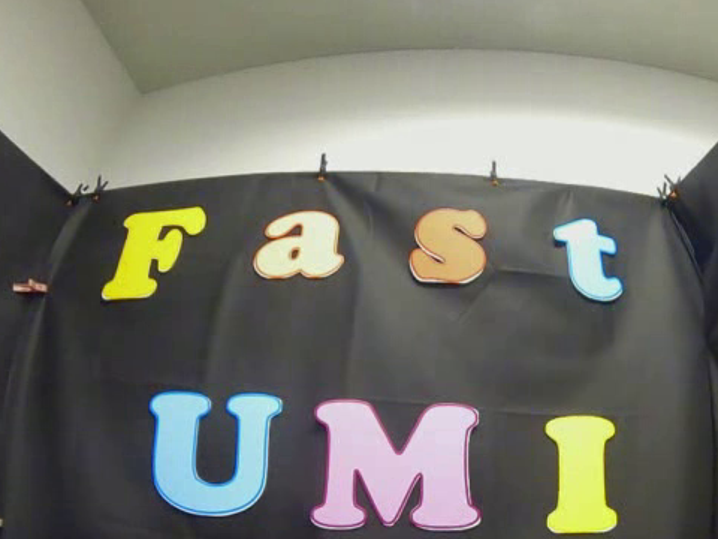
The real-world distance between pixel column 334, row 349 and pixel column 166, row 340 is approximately 44.7 cm.
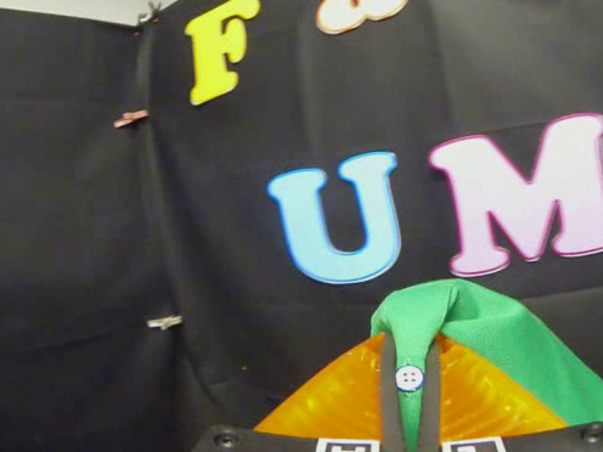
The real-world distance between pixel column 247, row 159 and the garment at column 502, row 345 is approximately 97.0 cm.
